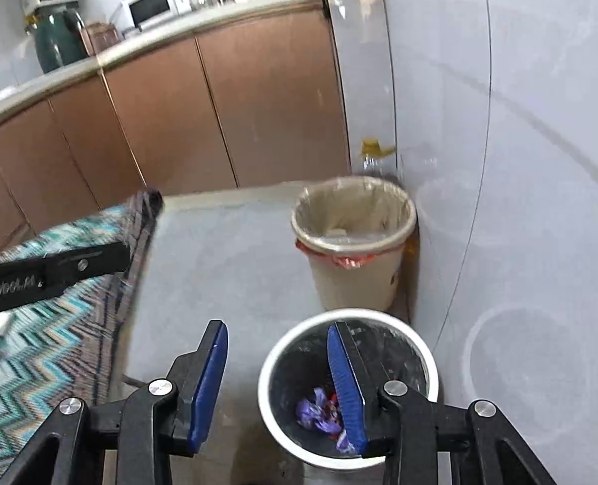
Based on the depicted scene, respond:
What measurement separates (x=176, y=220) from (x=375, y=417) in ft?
4.339

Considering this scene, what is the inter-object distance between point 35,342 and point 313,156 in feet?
3.330

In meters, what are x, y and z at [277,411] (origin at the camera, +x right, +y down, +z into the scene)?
(-0.027, 0.230, 0.374)

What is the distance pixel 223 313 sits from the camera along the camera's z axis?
835mm

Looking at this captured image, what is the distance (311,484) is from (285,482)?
0.050m

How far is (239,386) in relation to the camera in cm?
65.1

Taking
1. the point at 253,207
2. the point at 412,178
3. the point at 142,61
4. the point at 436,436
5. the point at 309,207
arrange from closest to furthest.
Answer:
the point at 436,436 < the point at 412,178 < the point at 309,207 < the point at 142,61 < the point at 253,207

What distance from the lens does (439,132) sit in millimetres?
393

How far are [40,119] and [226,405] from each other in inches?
39.94

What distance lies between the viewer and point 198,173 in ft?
3.885

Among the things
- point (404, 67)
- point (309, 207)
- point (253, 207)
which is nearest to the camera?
point (404, 67)

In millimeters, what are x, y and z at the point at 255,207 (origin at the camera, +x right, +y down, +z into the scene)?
(-174, -142, 1236)

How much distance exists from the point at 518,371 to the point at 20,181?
111.9 cm

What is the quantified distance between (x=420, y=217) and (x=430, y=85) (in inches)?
10.86

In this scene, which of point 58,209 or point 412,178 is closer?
point 412,178

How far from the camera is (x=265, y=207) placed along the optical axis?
4.019ft

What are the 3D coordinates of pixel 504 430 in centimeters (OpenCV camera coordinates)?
(5.5, 4.8, 5.6)

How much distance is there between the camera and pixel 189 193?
1256 millimetres

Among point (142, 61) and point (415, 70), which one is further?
point (142, 61)

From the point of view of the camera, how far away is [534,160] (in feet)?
0.522

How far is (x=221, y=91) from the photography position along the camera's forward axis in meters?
0.951

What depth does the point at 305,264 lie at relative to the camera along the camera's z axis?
94.0 centimetres

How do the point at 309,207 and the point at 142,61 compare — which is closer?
the point at 309,207
